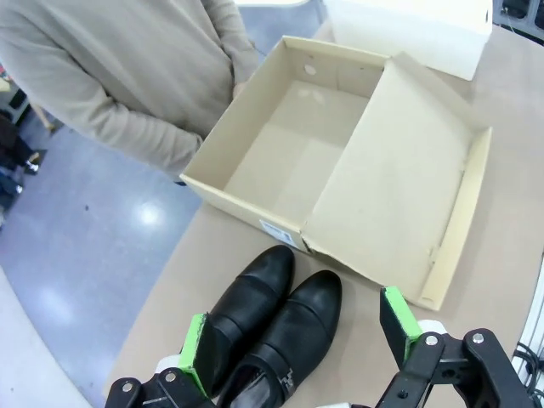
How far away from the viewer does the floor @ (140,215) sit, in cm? 178.3 cm
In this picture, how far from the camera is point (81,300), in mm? 1688 mm
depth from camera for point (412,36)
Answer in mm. 506 mm
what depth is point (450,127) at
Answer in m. 0.460 m
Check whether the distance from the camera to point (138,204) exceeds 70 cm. Yes
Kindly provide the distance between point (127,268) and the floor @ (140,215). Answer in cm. 33.4 cm
